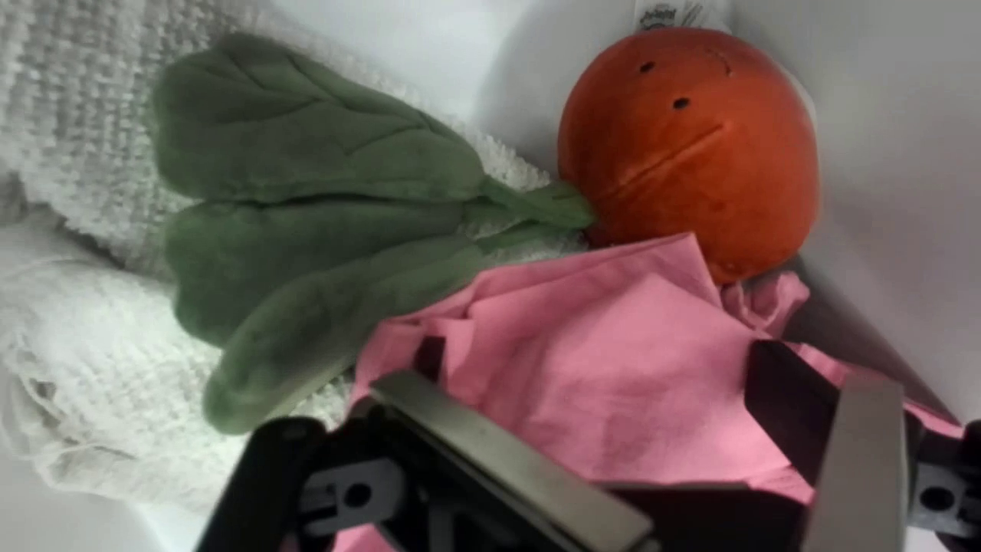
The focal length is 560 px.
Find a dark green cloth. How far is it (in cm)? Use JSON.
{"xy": [318, 246], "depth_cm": 14.4}
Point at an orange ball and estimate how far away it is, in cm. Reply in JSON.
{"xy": [690, 144], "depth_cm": 15.9}
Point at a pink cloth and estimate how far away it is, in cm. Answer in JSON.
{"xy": [601, 338], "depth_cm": 14.6}
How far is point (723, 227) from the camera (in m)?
0.17
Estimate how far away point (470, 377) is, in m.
0.15
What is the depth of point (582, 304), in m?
0.15
